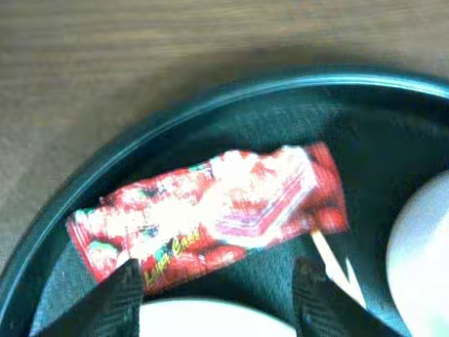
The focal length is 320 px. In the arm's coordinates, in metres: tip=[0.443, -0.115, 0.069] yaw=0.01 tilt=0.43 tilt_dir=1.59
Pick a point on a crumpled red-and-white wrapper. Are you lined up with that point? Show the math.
Crumpled red-and-white wrapper: pixel (211, 217)
Going straight down, the gripper lands at: (218, 227)
Offset right in the image: about -0.004 m
Offset up in the image: about 0.005 m
Image right, in the arm's axes = (cos(yaw), sin(yaw)) = (cos(0.01), sin(0.01)) = (1.000, 0.010)
Image up, in the arm's axes = (-sin(yaw), cos(yaw)) = (-0.010, 1.000)
Move = offset right * image right + offset up * image up = -0.004 * (1.000, 0.010) + 0.005 * (-0.010, 1.000) = (-0.004, 0.005) m
Goal = tip + move = (0.443, -0.115) + (-0.004, 0.005) = (0.439, -0.110) m
Distance to move = sqrt((-0.004)^2 + 0.005^2) = 0.006 m
Lined up (within 0.02 m)? 0.006 < 0.02, so yes
